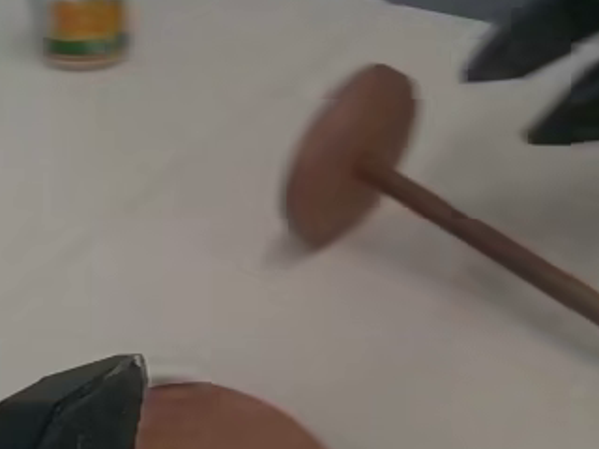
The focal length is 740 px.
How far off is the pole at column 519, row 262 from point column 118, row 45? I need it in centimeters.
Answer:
About 35.1 cm.
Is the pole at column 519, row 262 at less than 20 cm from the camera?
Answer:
No
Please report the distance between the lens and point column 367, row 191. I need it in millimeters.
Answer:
Depth: 354 mm.
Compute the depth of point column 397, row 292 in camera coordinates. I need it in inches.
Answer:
13.1 in.
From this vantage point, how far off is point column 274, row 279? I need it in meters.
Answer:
Close to 0.340 m.
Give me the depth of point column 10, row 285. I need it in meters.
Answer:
0.335 m or so.
